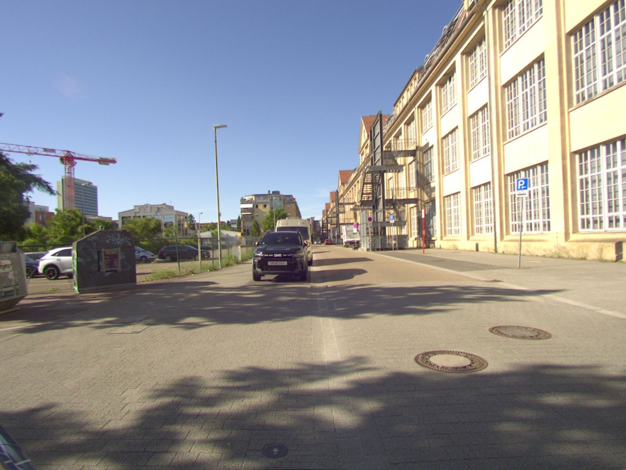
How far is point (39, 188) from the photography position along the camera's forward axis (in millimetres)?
55029

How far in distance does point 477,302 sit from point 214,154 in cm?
1453

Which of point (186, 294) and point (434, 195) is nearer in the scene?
point (186, 294)

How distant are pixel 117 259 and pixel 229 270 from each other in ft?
21.3

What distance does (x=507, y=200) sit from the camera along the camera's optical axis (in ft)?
78.5

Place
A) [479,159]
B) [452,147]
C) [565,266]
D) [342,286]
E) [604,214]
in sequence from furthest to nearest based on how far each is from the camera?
[452,147] > [479,159] > [604,214] > [565,266] > [342,286]

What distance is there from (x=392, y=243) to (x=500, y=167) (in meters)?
12.8

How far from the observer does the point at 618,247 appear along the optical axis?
15.0 metres

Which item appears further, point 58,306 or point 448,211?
point 448,211

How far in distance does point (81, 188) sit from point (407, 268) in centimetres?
5154

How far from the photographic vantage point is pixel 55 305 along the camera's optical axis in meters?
8.98

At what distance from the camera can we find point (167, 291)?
10.8m

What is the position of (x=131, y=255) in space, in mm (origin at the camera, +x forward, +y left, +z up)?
(11912, 5619, -606)

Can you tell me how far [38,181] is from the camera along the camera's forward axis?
53.0 m

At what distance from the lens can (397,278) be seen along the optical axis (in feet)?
40.2

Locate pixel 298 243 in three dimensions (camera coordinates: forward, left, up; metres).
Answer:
(13.64, 0.51, -0.28)

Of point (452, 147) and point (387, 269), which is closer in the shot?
point (387, 269)

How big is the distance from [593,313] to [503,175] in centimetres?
1917

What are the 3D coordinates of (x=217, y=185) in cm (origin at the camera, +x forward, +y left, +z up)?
(1881, 466, 232)

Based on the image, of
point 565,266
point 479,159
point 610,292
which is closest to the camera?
point 610,292

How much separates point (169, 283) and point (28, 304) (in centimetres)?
429

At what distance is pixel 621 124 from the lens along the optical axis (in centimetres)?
1512

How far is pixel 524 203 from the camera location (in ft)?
73.1
